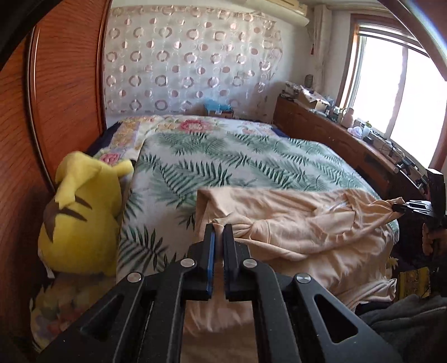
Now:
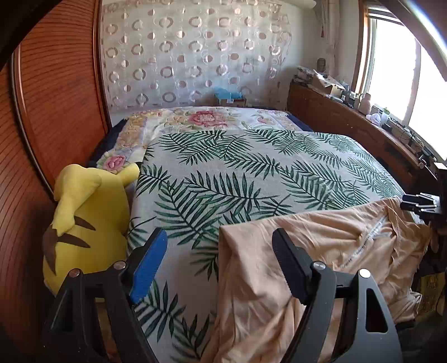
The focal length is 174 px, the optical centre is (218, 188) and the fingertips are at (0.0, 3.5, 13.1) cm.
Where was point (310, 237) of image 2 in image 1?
[267, 201]
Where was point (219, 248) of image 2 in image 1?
[196, 206]
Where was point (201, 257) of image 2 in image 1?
[183, 213]
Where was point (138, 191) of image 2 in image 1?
[136, 170]
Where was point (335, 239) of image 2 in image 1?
[290, 208]
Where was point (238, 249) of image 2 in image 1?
[213, 196]
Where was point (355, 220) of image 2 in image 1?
[313, 199]
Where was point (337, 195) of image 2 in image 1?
[298, 183]
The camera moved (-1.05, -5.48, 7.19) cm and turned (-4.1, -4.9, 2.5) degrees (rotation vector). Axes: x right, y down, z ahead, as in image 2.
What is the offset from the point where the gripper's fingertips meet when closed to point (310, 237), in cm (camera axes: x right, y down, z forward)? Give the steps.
Match in image 1: (267, 201)
Lens distortion: too large to triangulate
Depth ≈ 18.3 cm
Right of the camera ≈ 11.1 cm
Down from the camera ≈ 6.0 cm
From the fingertips = (right, down, depth) - fingertips = (11.1, 6.0, 18.3) - (0.0, 3.5, 13.1) = (11.1, 2.5, 5.2) cm
Between the fingers? no
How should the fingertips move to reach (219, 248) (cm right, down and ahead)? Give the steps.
Match in image 1: (196, 206)
Lens distortion: small
Corrected for the turn = (196, 206) rotated by (4.1, 4.9, -2.5) degrees = (212, 194)
Disparity in y = 194 - 248 = -54 px
Pixels from centre = 194 - 188 = 6 px
Depth = (focal length * move down - pixels from centre * move ahead) / disparity = (174 * (-5.48) - 6 * 7.19) / (-54) = (-953.52 - 43.14) / (-54) = -996.66 / (-54) = 18.5 cm
Right of the camera ≈ 0.0 cm
Down from the camera ≈ 6.7 cm
From the fingertips = (right, down, depth) - fingertips = (0.0, 6.7, 18.5) - (0.0, 3.5, 13.1) = (0.0, 3.2, 5.4) cm
Between the fingers? no
